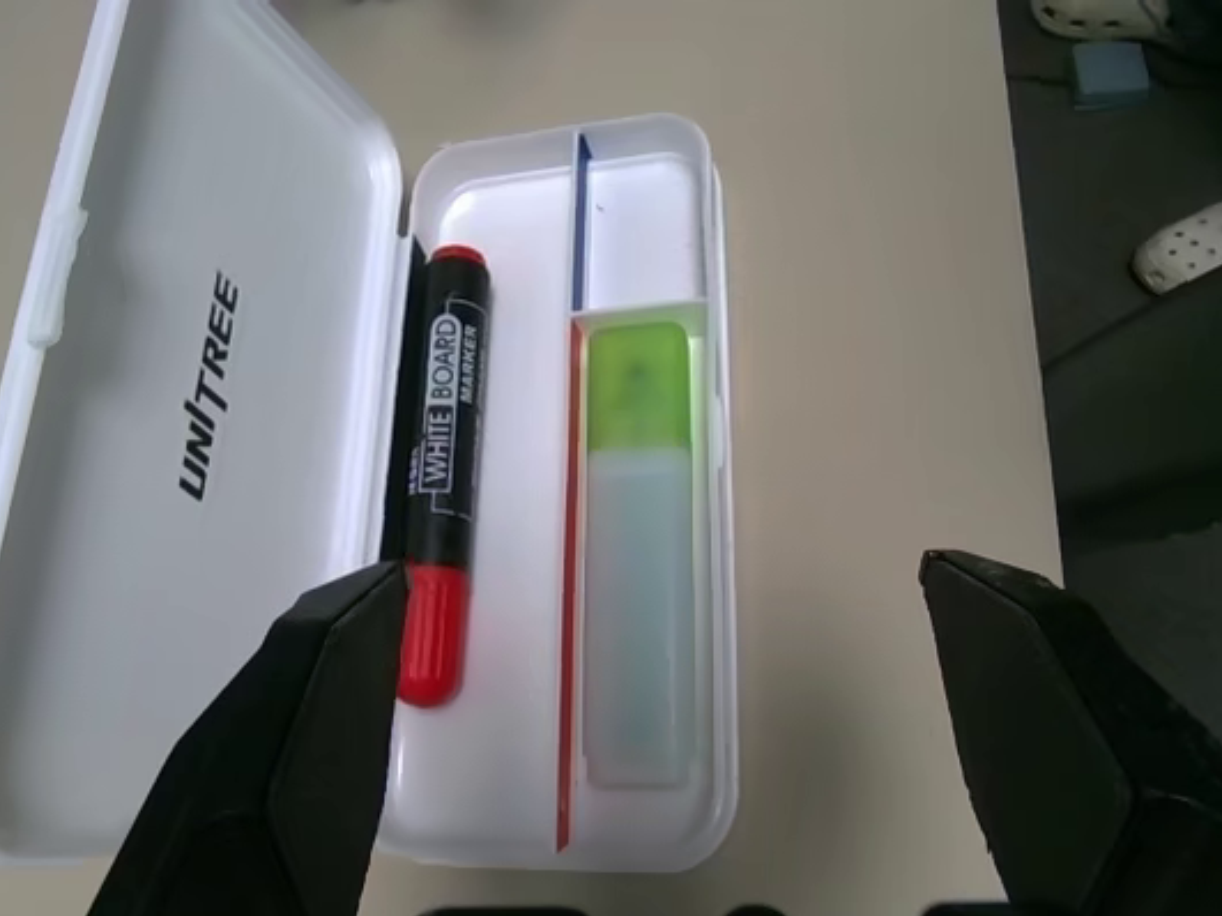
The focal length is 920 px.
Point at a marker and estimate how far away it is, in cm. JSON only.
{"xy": [447, 454], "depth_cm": 22.7}
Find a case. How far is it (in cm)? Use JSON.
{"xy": [196, 461], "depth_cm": 19.2}
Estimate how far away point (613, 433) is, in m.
0.222
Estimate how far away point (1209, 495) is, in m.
0.373
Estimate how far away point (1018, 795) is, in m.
0.097
